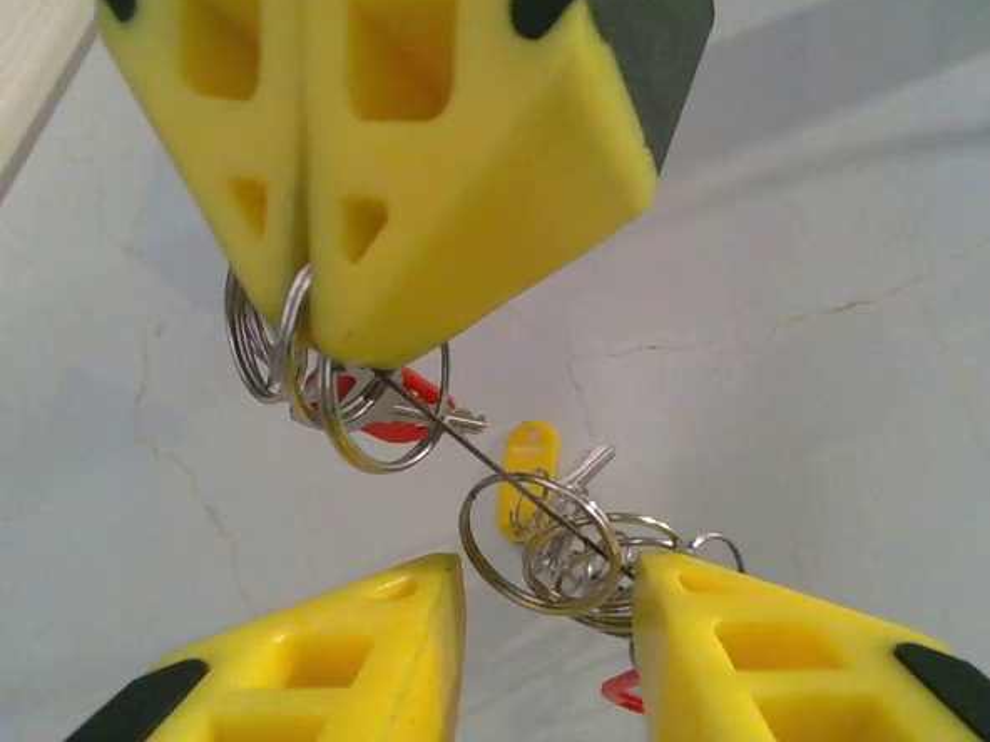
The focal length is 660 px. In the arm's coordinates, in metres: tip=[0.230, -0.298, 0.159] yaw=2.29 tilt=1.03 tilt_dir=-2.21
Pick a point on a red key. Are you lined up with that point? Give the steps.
Red key: at (395, 408)
Going straight down, the gripper lands at: (694, 666)
Offset right in the image ≈ -0.011 m
Offset up in the image ≈ 0.018 m
Image right, in the arm's axes = (cos(yaw), sin(yaw)) = (cos(2.29), sin(2.29)) = (-0.659, 0.752)
Image up, in the arm's axes = (-sin(yaw), cos(yaw)) = (-0.752, -0.659)
Move = offset right * image right + offset up * image up = -0.011 * (-0.659, 0.752) + 0.018 * (-0.752, -0.659) = (-0.006, -0.020) m
Target = tip + move = (0.230, -0.298) + (-0.006, -0.020) = (0.224, -0.318) m
Length of the move = sqrt((-0.006)^2 + (-0.020)^2) = 0.021 m
Lined up (within 0.02 m)? 0.021 >= 0.02, so no
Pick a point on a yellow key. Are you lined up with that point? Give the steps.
Yellow key: at (530, 450)
Going straight down, the gripper lands at: (694, 666)
Offset right in the image ≈ -0.055 m
Offset up in the image ≈ 0.080 m
Image right, in the arm's axes = (cos(yaw), sin(yaw)) = (cos(2.29), sin(2.29)) = (-0.659, 0.752)
Image up, in the arm's axes = (-sin(yaw), cos(yaw)) = (-0.752, -0.659)
Move = offset right * image right + offset up * image up = -0.055 * (-0.659, 0.752) + 0.080 * (-0.752, -0.659) = (-0.024, -0.094) m
Target = tip + move = (0.230, -0.298) + (-0.024, -0.094) = (0.206, -0.392) m
Length of the move = sqrt((-0.024)^2 + (-0.094)^2) = 0.097 m
Lined up (within 0.02 m)? 0.097 >= 0.02, so no
